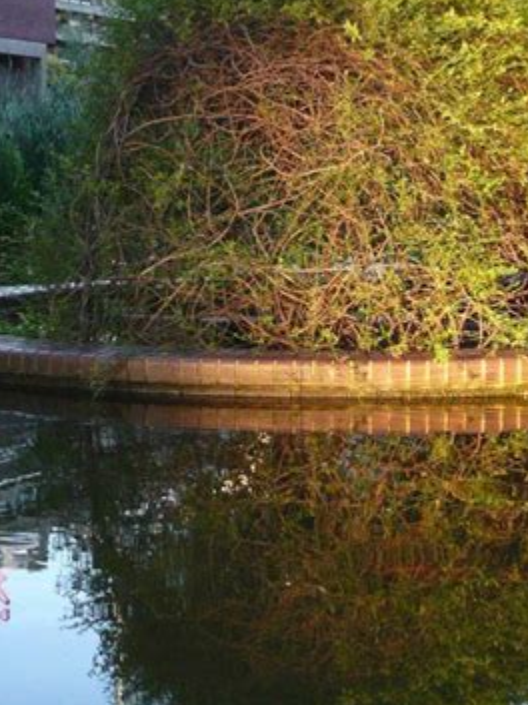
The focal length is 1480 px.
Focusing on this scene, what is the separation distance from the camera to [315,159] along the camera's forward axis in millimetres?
6812

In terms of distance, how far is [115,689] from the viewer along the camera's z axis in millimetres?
3170

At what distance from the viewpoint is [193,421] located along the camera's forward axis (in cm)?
634

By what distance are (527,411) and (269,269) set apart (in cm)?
135

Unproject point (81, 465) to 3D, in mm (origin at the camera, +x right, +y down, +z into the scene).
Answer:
(-672, 415, 5470)

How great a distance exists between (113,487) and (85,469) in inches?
13.7

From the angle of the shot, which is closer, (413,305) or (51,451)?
(51,451)

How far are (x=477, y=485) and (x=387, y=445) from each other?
793 millimetres

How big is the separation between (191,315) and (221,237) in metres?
0.46

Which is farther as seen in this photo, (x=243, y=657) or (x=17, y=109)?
(x=17, y=109)

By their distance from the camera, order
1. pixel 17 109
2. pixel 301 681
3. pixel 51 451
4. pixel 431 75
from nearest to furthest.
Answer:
pixel 301 681 → pixel 51 451 → pixel 431 75 → pixel 17 109

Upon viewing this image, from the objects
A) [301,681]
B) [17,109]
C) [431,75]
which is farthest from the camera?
[17,109]

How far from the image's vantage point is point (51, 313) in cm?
780

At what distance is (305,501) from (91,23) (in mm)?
5725

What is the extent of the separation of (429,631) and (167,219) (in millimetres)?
3905

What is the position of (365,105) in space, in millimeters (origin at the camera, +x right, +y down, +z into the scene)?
(474, -1160, 6926)

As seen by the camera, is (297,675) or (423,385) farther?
(423,385)

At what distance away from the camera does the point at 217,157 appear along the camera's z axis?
22.8 ft

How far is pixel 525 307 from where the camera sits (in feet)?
24.8

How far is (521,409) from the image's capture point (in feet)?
21.6

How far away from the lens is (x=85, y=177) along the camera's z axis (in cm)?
742

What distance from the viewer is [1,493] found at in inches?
199

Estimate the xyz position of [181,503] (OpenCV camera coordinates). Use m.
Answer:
(-0.27, 0.49, 4.82)
